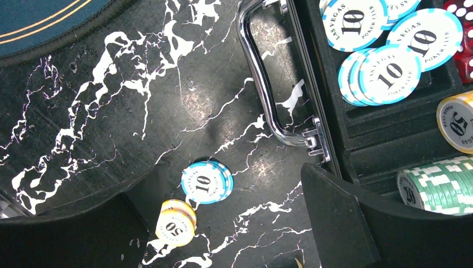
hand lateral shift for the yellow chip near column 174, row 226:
Left: 0.057 m.
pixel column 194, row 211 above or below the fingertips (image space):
Below.
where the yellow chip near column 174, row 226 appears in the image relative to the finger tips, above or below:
Below.
